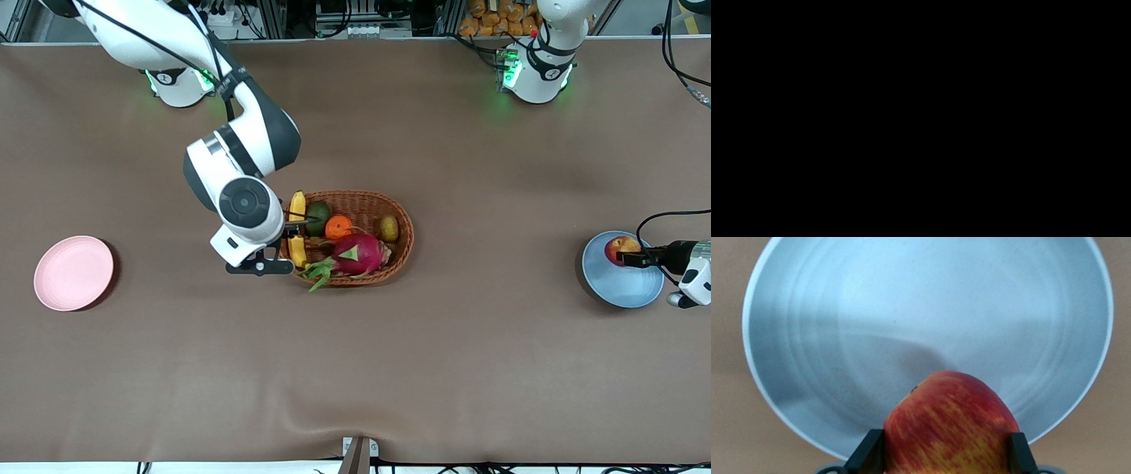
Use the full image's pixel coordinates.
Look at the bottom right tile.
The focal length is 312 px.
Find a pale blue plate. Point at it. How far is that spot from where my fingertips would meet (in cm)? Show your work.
Where the fingertips would meet: at (946, 457), depth ≈ 16.4 cm
Pale blue plate: at (931, 288), depth ≈ 17.6 cm
Ahead = object depth - fingertip depth = 17.6 - 16.4 = 1.2 cm
Right of the fingertips ≈ -0.9 cm
Down from the fingertips ≈ -9.1 cm
Straight-line distance = √(ahead² + right² + down²) = √(1.2² + (-0.9)² + (-9.1)²) = 9.2 cm
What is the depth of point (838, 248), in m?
0.154
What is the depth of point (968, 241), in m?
0.165
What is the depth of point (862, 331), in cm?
18.3
